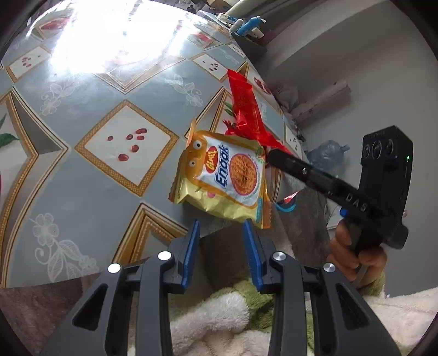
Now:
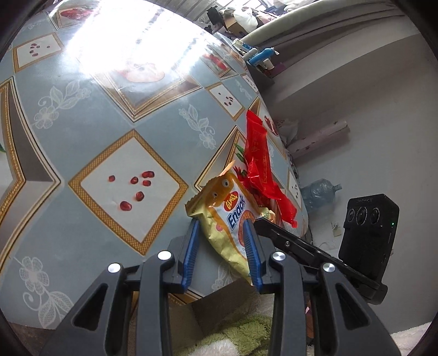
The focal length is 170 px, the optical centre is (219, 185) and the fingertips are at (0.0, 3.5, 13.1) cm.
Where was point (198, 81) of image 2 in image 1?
[181, 54]
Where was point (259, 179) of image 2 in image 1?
[250, 129]
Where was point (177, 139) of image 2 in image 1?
[165, 102]
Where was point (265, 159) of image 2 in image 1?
[255, 112]
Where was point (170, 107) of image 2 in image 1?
[157, 78]
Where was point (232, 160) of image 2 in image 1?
[221, 114]
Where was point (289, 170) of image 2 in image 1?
[286, 125]
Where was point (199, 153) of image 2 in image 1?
[187, 110]
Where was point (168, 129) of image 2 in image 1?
[156, 95]
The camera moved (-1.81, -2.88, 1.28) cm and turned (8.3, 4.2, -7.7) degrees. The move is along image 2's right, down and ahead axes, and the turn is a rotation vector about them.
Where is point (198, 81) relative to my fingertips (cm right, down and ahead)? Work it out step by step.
Same point in image 1: (181, 54)
Lens distortion: too large to triangulate
Estimated depth ≈ 21.2 cm
Right of the camera ≈ -3.0 cm
Down from the camera ≈ -15.0 cm
Offset = (right, down, depth) - fingertips = (-3.0, -15.0, 21.2) - (0.0, 3.5, 13.1) = (-3.0, -18.5, 8.1) cm
Between the fingers? no
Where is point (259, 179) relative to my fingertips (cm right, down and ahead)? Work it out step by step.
Same point in image 1: (250, 129)
Lens distortion: too large to triangulate
Estimated depth ≈ 19.2 cm
Right of the camera ≈ 4.7 cm
Down from the camera ≈ -0.6 cm
Offset = (right, down, depth) - fingertips = (4.7, -0.6, 19.2) - (0.0, 3.5, 13.1) = (4.7, -4.1, 6.1) cm
Between the fingers? no
